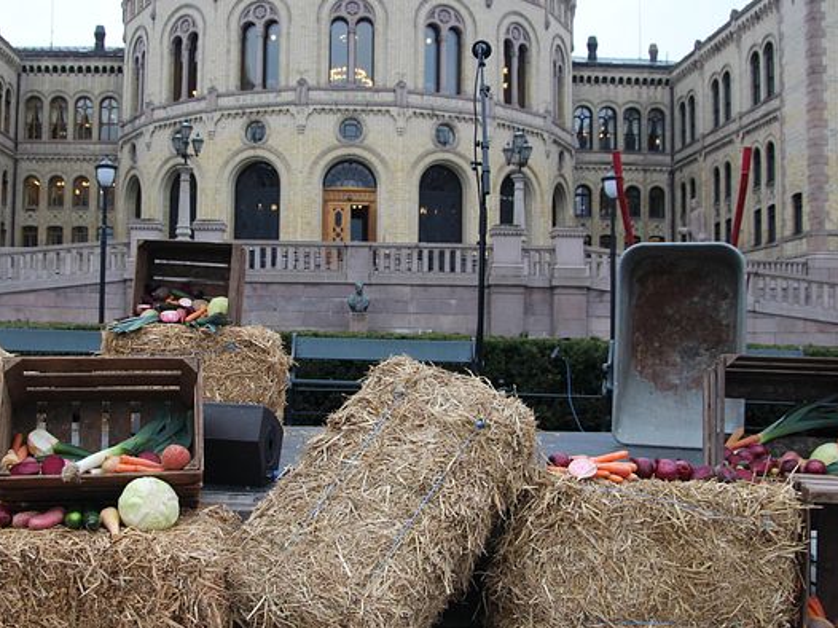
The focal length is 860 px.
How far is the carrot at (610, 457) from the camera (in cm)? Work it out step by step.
Opposite edges: (590, 460), (629, 453)
Physical span ≈ 22.1 cm
Apparent span = sqrt((629 - 590)^2 + (460 - 453)^2) = 40 px
Depth = focal length * physical span / apparent span = 860 * 22.1 / 40 = 475.1 cm
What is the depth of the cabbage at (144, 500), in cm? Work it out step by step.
Opposite edges: (116, 504), (180, 504)
Physical span ≈ 32.1 cm
Apparent span = 180 - 116 = 64 px
Depth = focal length * physical span / apparent span = 860 * 32.1 / 64 = 431.3 cm
